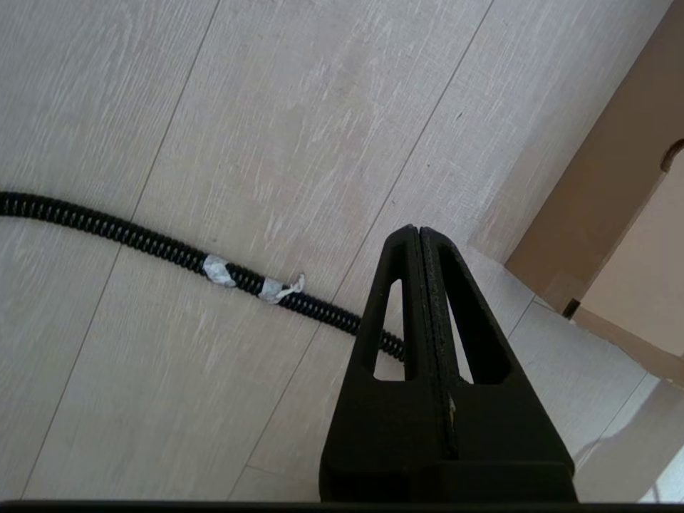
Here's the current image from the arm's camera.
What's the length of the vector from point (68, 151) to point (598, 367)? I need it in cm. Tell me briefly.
approx 60.0 centimetres

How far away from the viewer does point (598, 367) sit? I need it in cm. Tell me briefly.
Point (598, 367) sits about 52.2 centimetres away.

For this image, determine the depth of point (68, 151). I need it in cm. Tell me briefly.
Maybe 42.0 centimetres.

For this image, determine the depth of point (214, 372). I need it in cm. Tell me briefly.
I'd estimate 49.7 centimetres.

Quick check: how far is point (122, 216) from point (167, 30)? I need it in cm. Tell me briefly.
Estimated: 17.0 centimetres.

